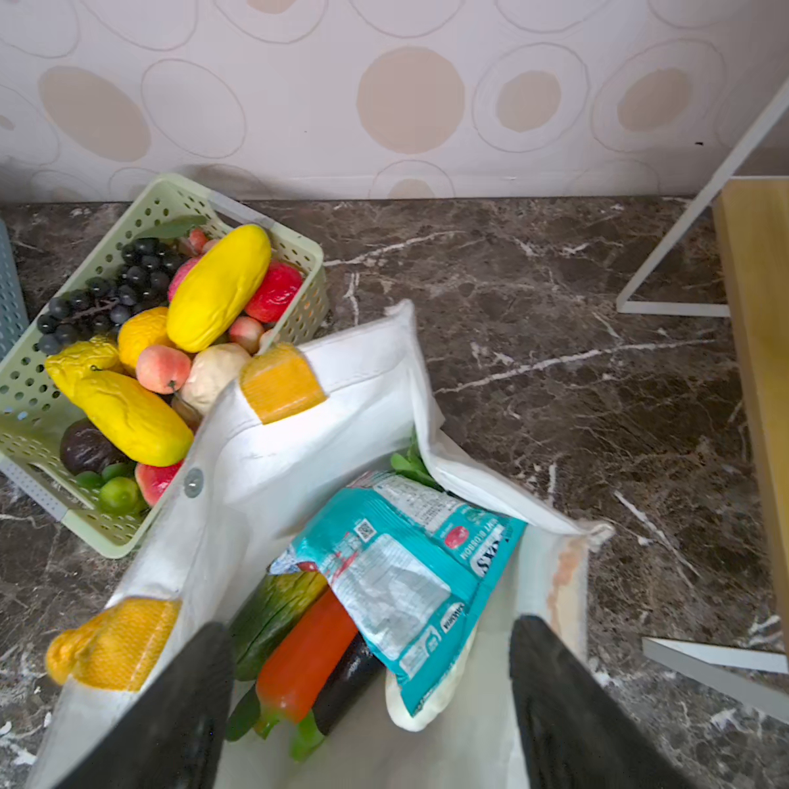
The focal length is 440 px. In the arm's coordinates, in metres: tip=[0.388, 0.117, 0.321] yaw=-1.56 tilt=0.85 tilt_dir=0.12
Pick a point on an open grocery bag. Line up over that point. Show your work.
Open grocery bag: pixel (281, 471)
Where the gripper would land: (405, 600)
Gap right in the image ≈ -0.074 m
Gap up in the image ≈ 0.070 m
Image right, in the arm's axes = (cos(yaw), sin(yaw)) = (cos(-1.56), sin(-1.56)) = (0.011, -1.000)
Image up, in the arm's axes = (-sin(yaw), cos(yaw)) = (1.000, 0.011)
Move = gap right × image right + gap up × image up = -0.074 × (0.011, -1.000) + 0.070 × (1.000, 0.011) = (0.069, 0.075) m
New position = tip + move = (0.388, 0.117) + (0.069, 0.075) = (0.457, 0.192) m
Length of the move = √(0.069² + 0.075²) = 0.102 m
Lined up already (within 0.02 m)? 0.102 ≥ 0.02, so no
